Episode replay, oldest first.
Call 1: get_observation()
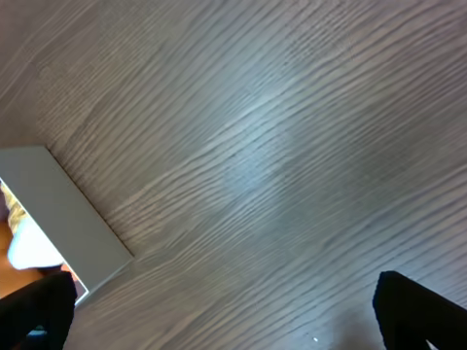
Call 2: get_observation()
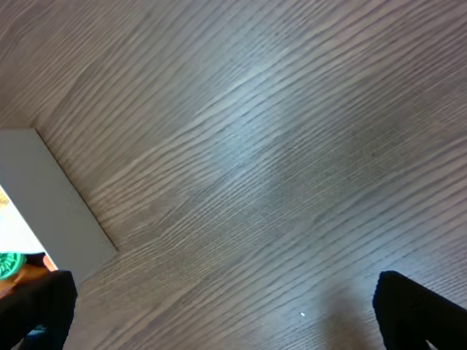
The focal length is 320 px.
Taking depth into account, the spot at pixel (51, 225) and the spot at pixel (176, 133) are 169 mm apart.
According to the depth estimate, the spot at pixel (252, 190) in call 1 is 354 mm from the camera.
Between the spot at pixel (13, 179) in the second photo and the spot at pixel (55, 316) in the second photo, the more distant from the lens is the spot at pixel (13, 179) in the second photo.
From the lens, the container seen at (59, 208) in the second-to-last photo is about 358 mm away.
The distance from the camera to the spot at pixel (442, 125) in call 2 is 304 mm.
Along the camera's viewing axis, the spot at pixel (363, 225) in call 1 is 334 mm out.
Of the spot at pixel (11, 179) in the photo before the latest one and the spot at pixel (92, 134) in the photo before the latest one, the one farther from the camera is the spot at pixel (92, 134) in the photo before the latest one.
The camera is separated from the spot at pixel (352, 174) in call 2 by 327 mm.
